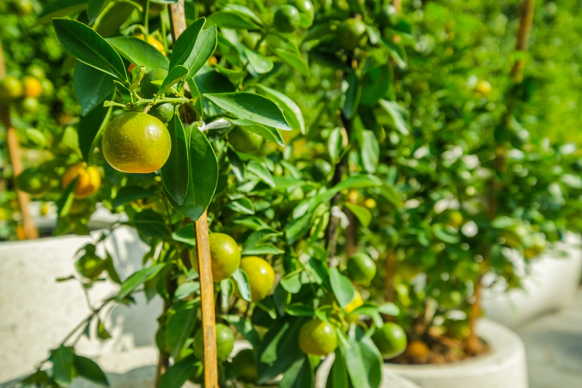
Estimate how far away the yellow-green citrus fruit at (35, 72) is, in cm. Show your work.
Edges: (27, 68), (45, 76)
Physical size ≈ 4.1 cm
Size in pixels = √((45 - 27)² + (76 - 68)²) = 20 px
Focal length ≈ 420 px
Distance from the camera = focal length × physical size / size in pixels = 420 × 4.1 / 20 = 86.1 cm
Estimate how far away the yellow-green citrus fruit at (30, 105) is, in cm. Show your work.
Edges: (21, 104), (39, 104)
Physical size ≈ 3.7 cm
Size in pixels = 39 - 21 = 18 px
Distance from the camera = focal length × physical size / size in pixels = 420 × 3.7 / 18 = 86.3 cm
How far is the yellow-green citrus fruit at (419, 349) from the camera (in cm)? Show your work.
Edges: (406, 349), (429, 349)
Physical size ≈ 5.2 cm
Size in pixels = 429 - 406 = 23 px
Distance from the camera = focal length × physical size / size in pixels = 420 × 5.2 / 23 = 95.0 cm
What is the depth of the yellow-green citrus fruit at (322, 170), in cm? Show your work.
Edges: (325, 160), (314, 180)
Physical size ≈ 2.7 cm
Size in pixels = √((325 - 314)² + (180 - 160)²) = 23 px
Distance from the camera = focal length × physical size / size in pixels = 420 × 2.7 / 23 = 49.3 cm
